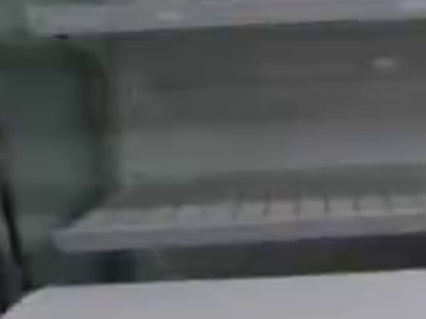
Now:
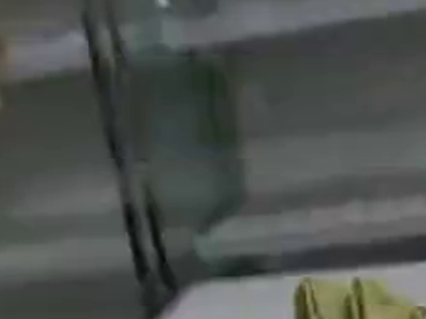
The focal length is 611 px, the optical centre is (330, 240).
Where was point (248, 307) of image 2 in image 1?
[81, 311]
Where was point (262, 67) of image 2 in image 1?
[141, 57]
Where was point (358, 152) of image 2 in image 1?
[234, 150]
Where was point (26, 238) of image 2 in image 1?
out of view
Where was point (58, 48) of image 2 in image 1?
out of view
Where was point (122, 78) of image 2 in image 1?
out of view
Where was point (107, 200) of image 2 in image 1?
out of view
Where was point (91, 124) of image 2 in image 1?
out of view
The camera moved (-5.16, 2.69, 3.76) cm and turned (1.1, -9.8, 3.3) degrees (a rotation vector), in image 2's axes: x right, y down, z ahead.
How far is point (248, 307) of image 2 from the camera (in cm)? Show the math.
In image 1: (81, 311)
Lens distortion: small
Corrected for the turn = (81, 311) rotated by (-1.1, 9.8, -3.3) degrees = (200, 330)
Parallax in x = 200 - 248 = -48 px
Pixels from centre = 200 - 330 = -130 px
Depth = (focal length · move right - pixels from centre · move ahead) / parallax = (611 · (-5.16) - (-130) · 3.76) / (-48) = (-3152.76 - (-488.8)) / (-48) = -2663.96 / (-48) = 55.5 cm
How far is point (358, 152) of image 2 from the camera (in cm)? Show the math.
In image 1: (234, 150)
Lens distortion: small
Corrected for the turn = (234, 150) rotated by (-1.1, 9.8, -3.3) degrees = (335, 166)
Parallax in x = 335 - 358 = -23 px
Pixels from centre = 335 - 330 = 5 px
Depth = (focal length · move right - pixels from centre · move ahead) / parallax = (611 · (-5.16) - 5 · 3.76) / (-23) = (-3152.76 - 18.8) / (-23) = -3171.56 / (-23) = 137.9 cm
